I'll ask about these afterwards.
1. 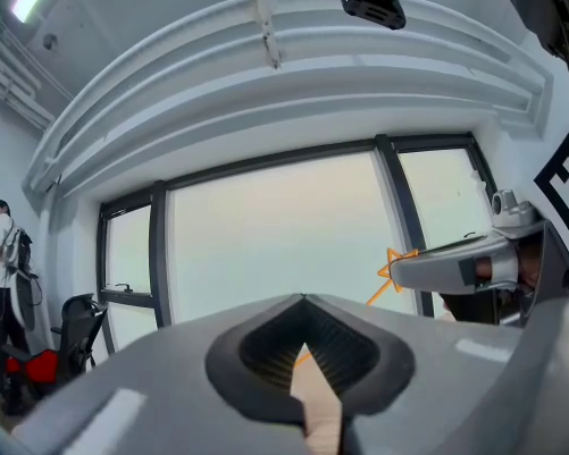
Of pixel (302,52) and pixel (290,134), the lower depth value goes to pixel (302,52).
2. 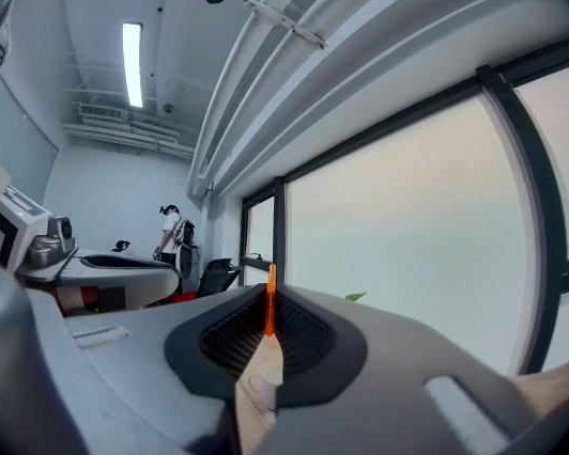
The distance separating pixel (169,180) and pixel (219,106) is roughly 2307 millimeters.
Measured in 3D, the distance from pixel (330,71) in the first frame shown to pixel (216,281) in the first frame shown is 1370 millimeters.
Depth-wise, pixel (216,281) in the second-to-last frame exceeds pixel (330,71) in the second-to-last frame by 393 millimeters.
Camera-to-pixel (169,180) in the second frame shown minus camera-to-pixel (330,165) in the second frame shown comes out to 1340 millimeters.
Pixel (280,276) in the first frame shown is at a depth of 975 millimeters.
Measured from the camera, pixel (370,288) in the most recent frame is 812 millimeters away.
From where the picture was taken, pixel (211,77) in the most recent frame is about 1428 millimeters away.
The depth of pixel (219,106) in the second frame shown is 803 millimeters.
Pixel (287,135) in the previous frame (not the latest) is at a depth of 857 millimeters.
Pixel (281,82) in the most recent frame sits 667 millimeters from the camera.
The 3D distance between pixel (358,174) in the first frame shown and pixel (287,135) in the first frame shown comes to 491 millimeters.
